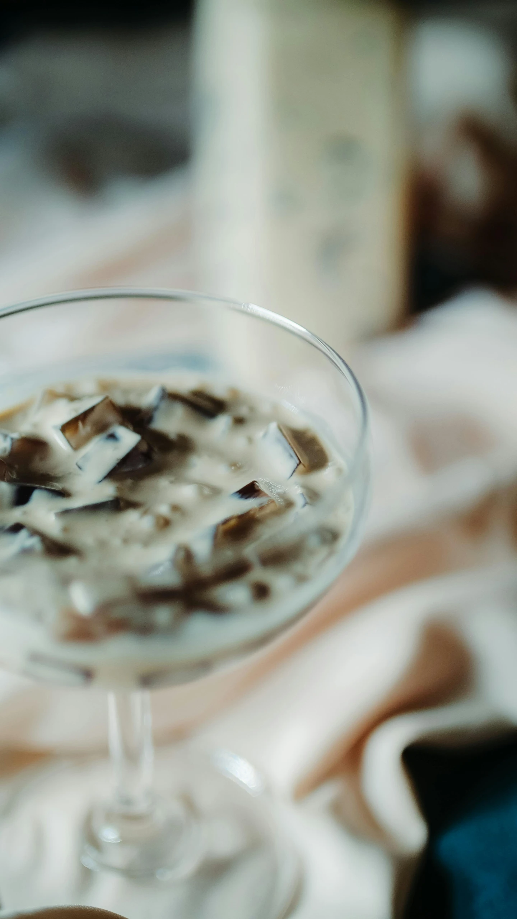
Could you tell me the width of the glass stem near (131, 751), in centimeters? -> 1.0 centimetres
